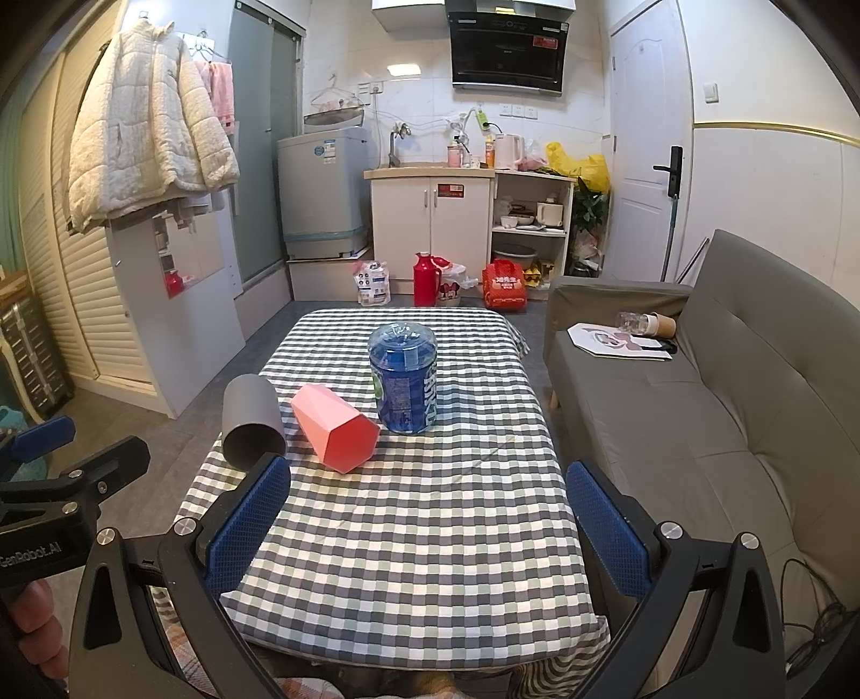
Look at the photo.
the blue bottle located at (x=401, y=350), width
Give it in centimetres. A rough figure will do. around 6 cm
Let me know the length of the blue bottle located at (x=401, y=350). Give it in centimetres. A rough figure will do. around 12 cm
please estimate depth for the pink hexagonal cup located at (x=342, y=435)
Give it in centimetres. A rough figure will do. around 30 cm
